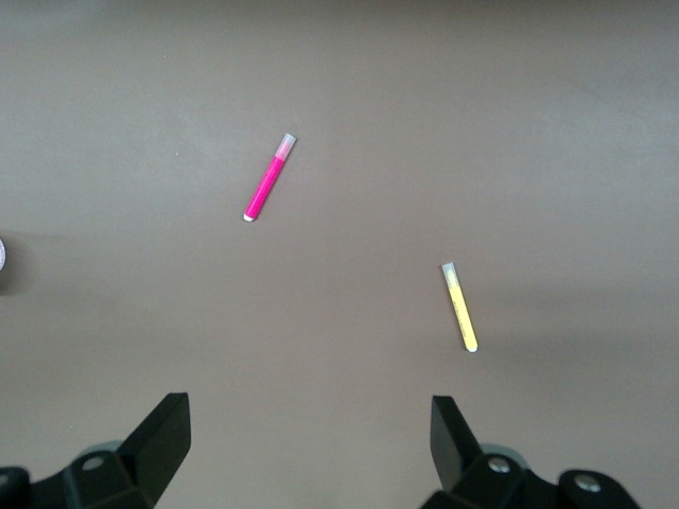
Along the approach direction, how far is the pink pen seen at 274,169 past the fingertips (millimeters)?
Roughly 421 millimeters
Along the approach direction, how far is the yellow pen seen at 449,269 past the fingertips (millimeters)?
Roughly 409 millimeters
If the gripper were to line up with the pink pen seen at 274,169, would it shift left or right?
Left
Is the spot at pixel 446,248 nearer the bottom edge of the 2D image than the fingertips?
No
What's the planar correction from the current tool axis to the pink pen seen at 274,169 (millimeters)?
Left by 79 millimeters and up by 132 millimeters
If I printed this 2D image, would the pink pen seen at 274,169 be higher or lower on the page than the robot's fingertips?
Higher
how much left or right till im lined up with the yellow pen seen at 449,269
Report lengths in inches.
Right by 6.5 inches
